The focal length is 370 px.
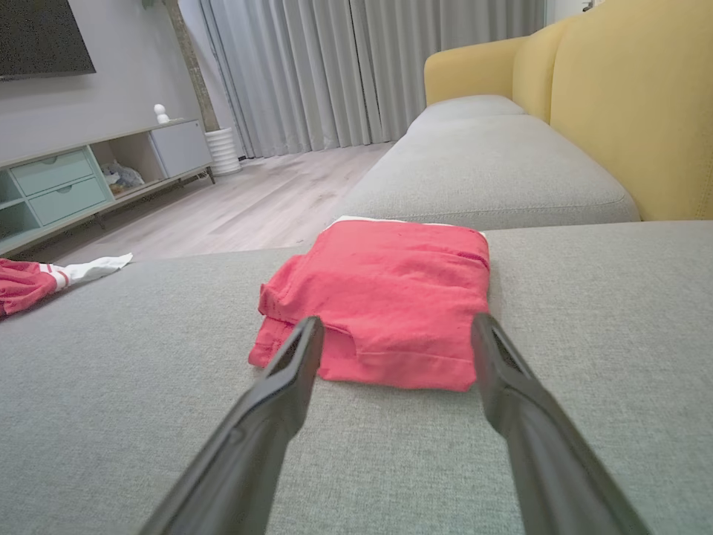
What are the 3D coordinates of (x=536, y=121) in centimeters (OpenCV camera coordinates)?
(59.9, -48.7, 120.2)

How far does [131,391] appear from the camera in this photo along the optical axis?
10.62 inches

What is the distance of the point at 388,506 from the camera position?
0.527 ft

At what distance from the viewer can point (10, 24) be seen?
205.6cm

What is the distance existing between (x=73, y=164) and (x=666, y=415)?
8.526 ft

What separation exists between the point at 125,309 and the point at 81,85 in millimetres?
2842

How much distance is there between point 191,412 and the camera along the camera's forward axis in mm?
237

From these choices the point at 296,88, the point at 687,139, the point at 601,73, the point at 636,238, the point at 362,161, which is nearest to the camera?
the point at 636,238

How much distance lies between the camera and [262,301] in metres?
0.26

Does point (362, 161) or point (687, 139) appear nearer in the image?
point (687, 139)

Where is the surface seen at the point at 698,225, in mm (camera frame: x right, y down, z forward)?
(377, -48, 367)

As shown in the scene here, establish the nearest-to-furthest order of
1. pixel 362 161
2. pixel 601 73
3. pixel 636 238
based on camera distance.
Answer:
pixel 636 238, pixel 601 73, pixel 362 161

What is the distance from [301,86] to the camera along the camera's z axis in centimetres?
368.7

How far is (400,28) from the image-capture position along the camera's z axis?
3267 mm

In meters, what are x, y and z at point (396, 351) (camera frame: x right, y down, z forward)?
(0.023, 0.048, 0.205)

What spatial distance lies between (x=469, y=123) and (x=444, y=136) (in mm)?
214

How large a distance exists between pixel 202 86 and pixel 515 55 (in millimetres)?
2436

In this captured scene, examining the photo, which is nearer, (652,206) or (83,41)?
(652,206)

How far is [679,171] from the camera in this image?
500 mm

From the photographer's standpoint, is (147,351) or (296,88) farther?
(296,88)

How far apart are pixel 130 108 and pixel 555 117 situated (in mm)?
2860

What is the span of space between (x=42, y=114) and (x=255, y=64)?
196.7 cm

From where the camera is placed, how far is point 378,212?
2.222ft
